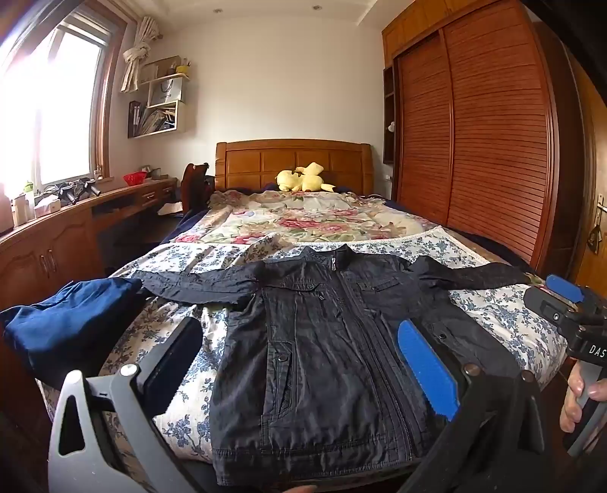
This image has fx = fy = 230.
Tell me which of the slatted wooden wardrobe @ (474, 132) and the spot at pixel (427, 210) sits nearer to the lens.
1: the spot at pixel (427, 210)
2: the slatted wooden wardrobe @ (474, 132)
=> 2
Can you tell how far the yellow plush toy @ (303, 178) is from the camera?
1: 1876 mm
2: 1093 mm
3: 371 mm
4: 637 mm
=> 1
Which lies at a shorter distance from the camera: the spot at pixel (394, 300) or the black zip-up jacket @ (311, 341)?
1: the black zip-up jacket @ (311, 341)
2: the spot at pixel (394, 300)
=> 1
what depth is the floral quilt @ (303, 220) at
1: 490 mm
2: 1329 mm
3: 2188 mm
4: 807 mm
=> 2
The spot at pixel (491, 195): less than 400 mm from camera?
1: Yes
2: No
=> 2
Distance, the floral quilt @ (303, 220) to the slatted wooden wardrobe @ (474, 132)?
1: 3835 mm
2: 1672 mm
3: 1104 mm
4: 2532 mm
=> 3
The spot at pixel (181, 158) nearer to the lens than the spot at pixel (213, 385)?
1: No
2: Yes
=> 1
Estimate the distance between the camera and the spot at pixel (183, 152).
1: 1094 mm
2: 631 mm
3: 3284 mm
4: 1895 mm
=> 4
